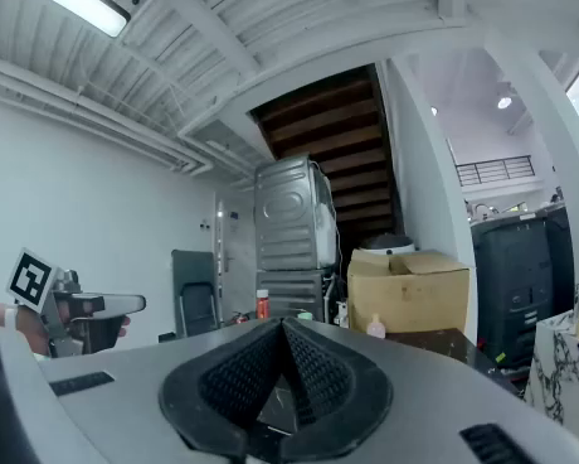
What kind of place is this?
An indoor utility or storage area

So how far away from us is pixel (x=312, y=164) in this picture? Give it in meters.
1.37 metres

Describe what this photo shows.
A wide-angle view from a gripper, with its dark textured fingers in the foreground, looks across an indoor space with white walls and exposed pipes overhead. Ahead are stacked silvery metal-looking units, an open cardboard box and the underside of a staircase. A hand holding a device with a black and white square marker is at the left, and large dark bins stand at the right.

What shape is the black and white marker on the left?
Square

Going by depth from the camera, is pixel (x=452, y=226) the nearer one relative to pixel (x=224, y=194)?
yep

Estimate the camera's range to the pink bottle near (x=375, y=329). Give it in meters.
0.72 metres

